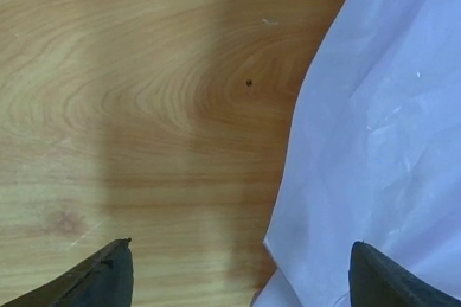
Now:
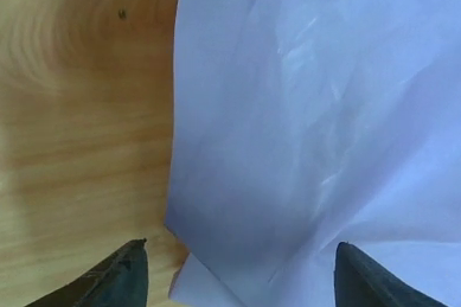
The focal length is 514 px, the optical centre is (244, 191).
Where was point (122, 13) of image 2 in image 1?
[249, 82]
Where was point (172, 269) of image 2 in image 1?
[253, 289]
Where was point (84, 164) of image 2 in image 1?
[201, 192]
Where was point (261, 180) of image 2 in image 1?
[340, 223]
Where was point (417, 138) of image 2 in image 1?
out of view
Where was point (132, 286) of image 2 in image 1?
on the gripper
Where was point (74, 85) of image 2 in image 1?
[204, 131]
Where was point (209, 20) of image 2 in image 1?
[320, 101]
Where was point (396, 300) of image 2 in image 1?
on the gripper
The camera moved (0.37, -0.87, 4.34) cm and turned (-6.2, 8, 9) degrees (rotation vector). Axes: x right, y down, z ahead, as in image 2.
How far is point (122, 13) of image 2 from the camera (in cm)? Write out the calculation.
Match in image 1: (249, 82)
Lens distortion: small
Corrected for the turn = (249, 82) rotated by (6.2, -8, -9) degrees = (154, 27)
Disparity in x = 154 - 122 = 32 px
Pixels from centre = 154 - 244 = -90 px
Depth = (focal length × move right - pixels from centre × move ahead) / disparity = (514 × 0.37 - (-90) × 4.34) / 32 = (190.18 - (-390.6)) / 32 = 580.78 / 32 = 18.1 cm
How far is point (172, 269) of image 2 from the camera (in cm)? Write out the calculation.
Match in image 1: (253, 289)
Lens distortion: small
Corrected for the turn = (253, 289) rotated by (6.2, -8, -9) degrees = (192, 236)
Disparity in y = 236 - 269 = -33 px
Pixels from centre = 236 - 191 = 45 px
Depth = (focal length × move down - pixels from centre × move ahead) / disparity = (514 × (-0.87) - 45 × 4.34) / (-33) = (-447.18 - 195.3) / (-33) = -642.48 / (-33) = 19.5 cm
